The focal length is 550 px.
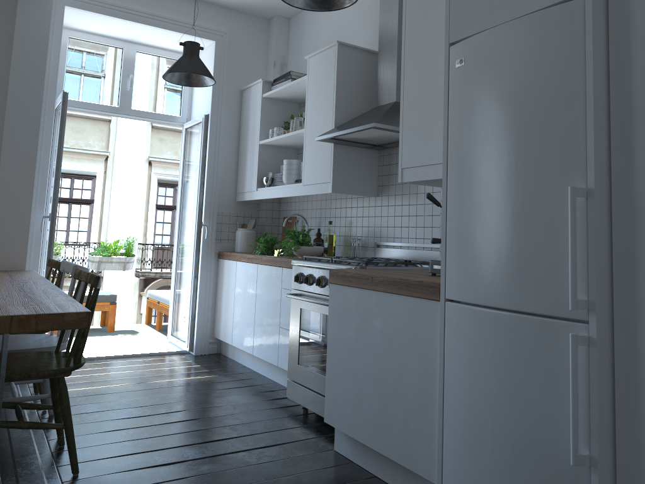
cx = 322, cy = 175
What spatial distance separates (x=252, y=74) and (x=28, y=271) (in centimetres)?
254

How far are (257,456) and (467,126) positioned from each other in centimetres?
181

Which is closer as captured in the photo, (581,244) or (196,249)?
(581,244)

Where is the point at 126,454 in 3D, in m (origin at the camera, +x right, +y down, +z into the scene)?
(-0.90, 1.28, 2.55)

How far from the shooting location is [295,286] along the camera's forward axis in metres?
3.41

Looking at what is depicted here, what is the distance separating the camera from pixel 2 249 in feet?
12.6

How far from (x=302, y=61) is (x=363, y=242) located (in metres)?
1.89

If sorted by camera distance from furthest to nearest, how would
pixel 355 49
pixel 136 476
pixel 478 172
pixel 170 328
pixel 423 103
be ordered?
pixel 170 328 > pixel 355 49 > pixel 423 103 > pixel 136 476 > pixel 478 172

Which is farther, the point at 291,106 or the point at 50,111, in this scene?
the point at 291,106

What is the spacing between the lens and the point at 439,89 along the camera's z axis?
268cm

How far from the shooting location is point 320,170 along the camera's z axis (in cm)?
382

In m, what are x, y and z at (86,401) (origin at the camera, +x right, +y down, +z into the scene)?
(-1.41, 1.35, 3.32)

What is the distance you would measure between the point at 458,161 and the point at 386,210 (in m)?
1.72

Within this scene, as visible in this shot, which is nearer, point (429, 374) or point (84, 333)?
point (429, 374)

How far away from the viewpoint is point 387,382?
2.33m

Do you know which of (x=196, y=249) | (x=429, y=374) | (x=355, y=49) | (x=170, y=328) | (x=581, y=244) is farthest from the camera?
(x=170, y=328)

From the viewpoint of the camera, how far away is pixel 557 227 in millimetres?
1704

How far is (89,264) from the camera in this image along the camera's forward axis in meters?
5.83

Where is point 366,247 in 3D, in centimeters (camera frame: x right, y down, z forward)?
(31, 51, 393)

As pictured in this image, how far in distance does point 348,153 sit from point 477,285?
1948 mm

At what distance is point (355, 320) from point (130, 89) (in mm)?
3466

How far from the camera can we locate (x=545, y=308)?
1.71 meters

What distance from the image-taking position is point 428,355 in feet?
7.02
